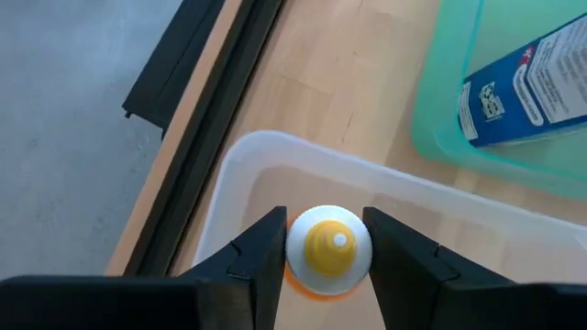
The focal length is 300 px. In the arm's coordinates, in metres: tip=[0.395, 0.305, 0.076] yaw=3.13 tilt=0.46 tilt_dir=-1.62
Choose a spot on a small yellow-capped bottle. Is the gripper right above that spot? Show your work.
Small yellow-capped bottle: pixel (328, 250)
Where the gripper would land: (323, 219)
Gap right in the image ≈ -0.002 m
Gap up in the image ≈ -0.007 m
Image right, in the arm's axes = (cos(yaw), sin(yaw)) = (cos(3.13), sin(3.13)) = (-1.000, 0.012)
Image up, in the arm's axes = (-sin(yaw), cos(yaw)) = (-0.012, -1.000)
Move = gap right * image right + gap up * image up = -0.002 * (-1.000, 0.012) + (-0.007) * (-0.012, -1.000) = (0.002, 0.007) m
Target = tip + move = (0.395, 0.305) + (0.002, 0.007) = (0.397, 0.312) m
Distance to move = sqrt(0.002^2 + 0.007^2) = 0.007 m
Lined up (within 0.02 m)? 0.007 < 0.02, so yes
